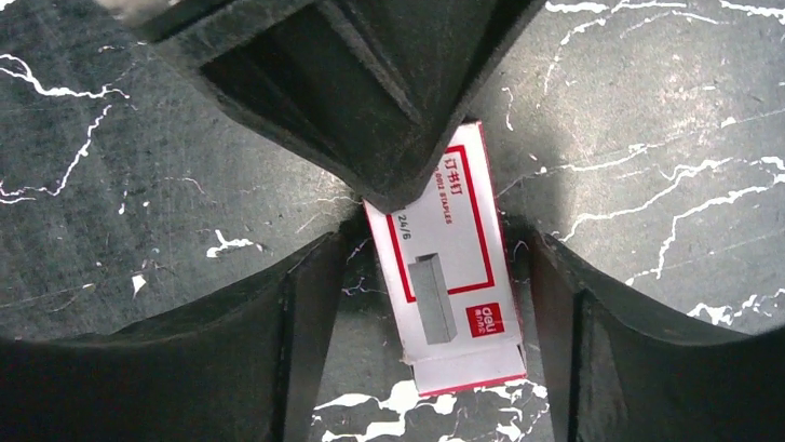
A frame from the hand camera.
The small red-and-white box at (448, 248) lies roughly 0.011 m from the fingertips.
